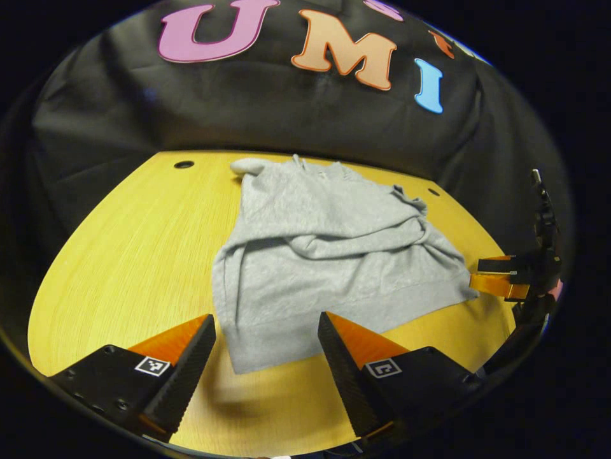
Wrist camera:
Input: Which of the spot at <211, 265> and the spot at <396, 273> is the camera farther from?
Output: The spot at <396, 273>.
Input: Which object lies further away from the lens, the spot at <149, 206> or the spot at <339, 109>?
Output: The spot at <339, 109>.
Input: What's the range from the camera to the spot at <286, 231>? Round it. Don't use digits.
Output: Twenty-four centimetres.
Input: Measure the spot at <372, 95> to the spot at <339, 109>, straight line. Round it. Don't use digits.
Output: Twelve centimetres.
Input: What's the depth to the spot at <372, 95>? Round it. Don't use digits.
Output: Forty-six centimetres.
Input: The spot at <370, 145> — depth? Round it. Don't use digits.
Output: Fifty-eight centimetres.
